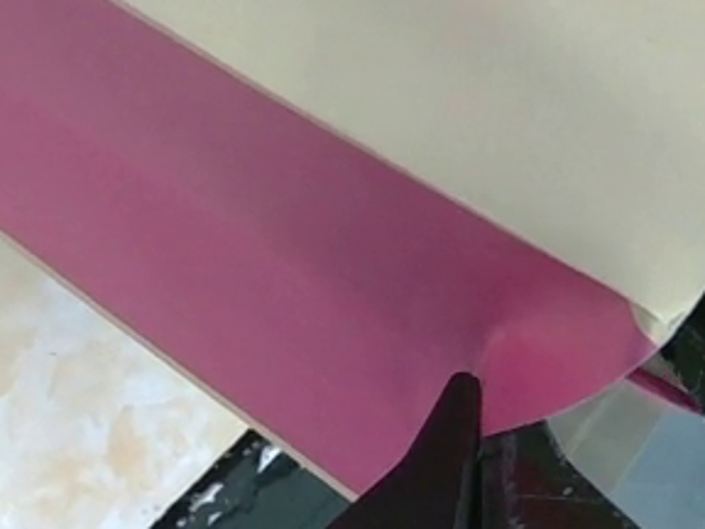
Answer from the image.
How far back from the lens is the point at column 294, row 69? I need it in cm. Round it.
11 centimeters
Please tell me whether the point at column 201, row 397 or the point at column 529, row 437 is farther from the camera.
the point at column 201, row 397
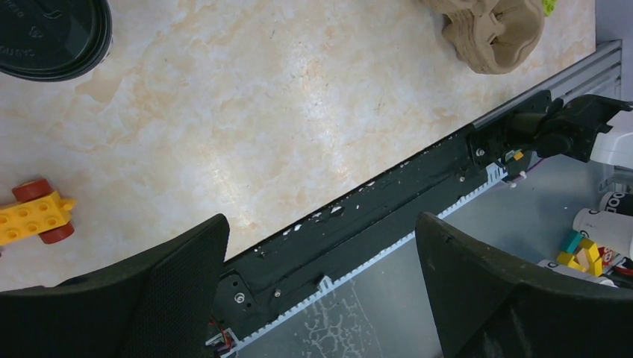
How far back from the lens is the point at column 150, row 118? I need it in cm. Round it.
35 centimeters
Please tell me whether the point at column 458, row 247 or the point at column 42, row 114 is farther from the camera.
the point at column 42, row 114
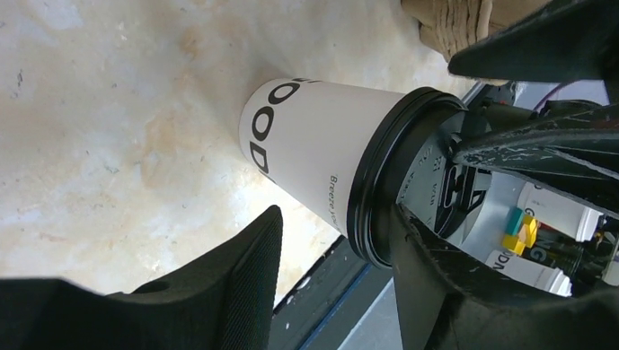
How far back from the lens is the point at column 213, row 245? I need it in cm. Round it.
25 centimeters
